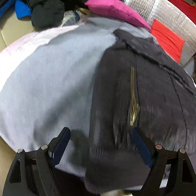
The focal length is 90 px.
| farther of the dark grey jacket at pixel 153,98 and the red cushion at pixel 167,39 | The red cushion. |
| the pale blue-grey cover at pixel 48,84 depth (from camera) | 15.3 cm. |
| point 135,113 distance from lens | 13.3 cm. |
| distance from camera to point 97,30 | 37.8 cm. |
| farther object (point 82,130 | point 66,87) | Point 66,87. |
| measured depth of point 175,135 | 11.8 cm. |
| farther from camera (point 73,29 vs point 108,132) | Point 73,29. |
